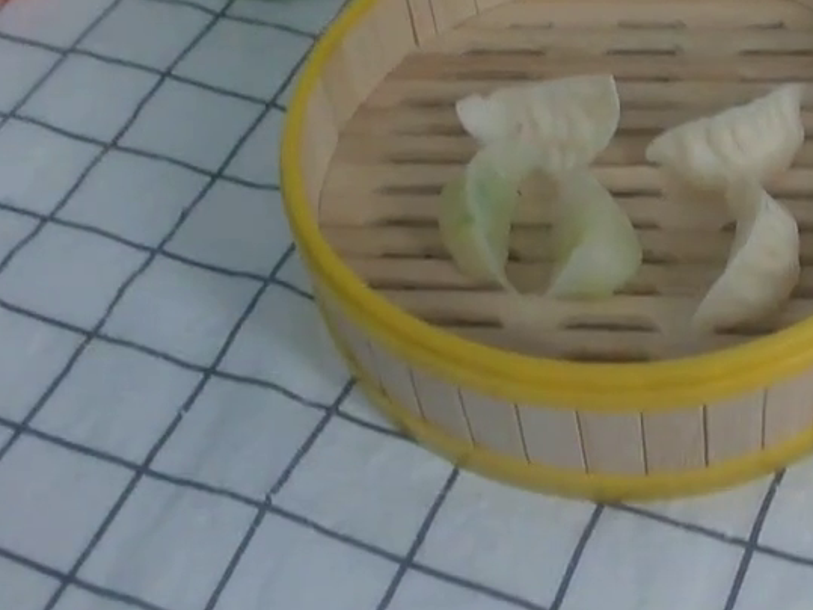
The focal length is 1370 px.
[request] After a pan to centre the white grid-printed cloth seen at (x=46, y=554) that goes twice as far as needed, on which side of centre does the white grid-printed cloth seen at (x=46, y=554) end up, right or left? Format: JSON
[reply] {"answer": "right"}
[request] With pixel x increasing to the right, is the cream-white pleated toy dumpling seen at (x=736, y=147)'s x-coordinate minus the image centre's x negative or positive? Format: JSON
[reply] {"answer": "positive"}
